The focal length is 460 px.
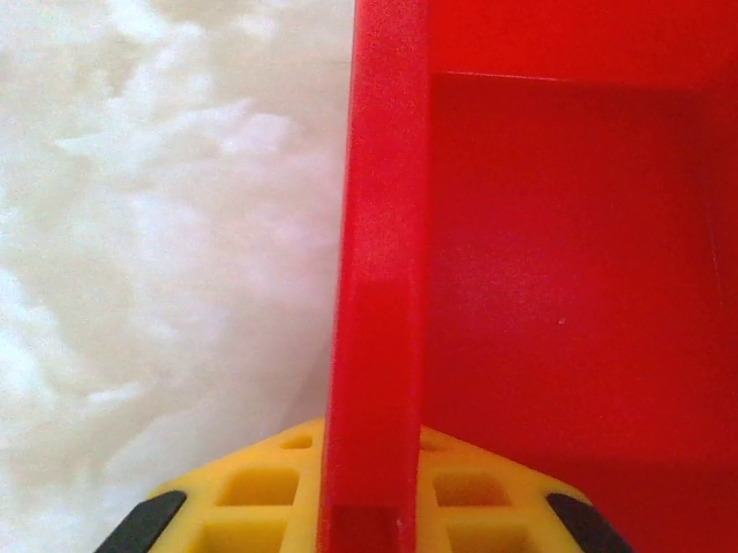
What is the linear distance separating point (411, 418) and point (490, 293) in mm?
76

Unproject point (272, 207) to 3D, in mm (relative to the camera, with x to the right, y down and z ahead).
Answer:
(-26, -22, 136)

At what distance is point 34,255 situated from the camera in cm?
13.0

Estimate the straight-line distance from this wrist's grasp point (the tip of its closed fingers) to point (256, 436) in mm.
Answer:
41

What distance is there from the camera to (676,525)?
11.5cm

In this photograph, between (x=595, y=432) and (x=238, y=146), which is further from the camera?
(x=238, y=146)

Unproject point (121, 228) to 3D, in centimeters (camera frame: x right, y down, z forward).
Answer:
(-7.1, -1.5, 13.3)

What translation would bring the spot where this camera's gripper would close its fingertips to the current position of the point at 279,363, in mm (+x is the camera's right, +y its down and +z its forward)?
(-24, -11, 32)

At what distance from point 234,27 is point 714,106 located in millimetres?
149

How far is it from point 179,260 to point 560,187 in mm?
113

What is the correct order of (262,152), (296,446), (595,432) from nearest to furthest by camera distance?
(296,446) < (595,432) < (262,152)

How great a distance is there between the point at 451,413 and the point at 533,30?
0.344 feet

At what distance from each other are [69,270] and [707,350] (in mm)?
181

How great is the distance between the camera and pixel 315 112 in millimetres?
143

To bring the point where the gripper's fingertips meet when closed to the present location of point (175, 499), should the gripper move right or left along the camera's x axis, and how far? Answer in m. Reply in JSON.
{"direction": "left", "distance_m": 0.026}

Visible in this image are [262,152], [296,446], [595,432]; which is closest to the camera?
[296,446]

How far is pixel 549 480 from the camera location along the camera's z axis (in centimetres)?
6.7

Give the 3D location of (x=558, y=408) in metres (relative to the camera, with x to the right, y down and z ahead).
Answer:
(0.052, 0.034, 0.119)

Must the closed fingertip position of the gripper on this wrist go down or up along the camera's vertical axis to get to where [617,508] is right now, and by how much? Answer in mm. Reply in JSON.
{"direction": "down", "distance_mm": 24}

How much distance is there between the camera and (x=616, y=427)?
119 mm

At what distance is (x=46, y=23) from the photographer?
146mm

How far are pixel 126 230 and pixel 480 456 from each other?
0.12m

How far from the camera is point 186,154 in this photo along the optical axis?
0.14m

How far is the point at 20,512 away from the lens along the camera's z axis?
0.12m

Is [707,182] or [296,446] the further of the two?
[707,182]

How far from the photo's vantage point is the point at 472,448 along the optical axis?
78 mm
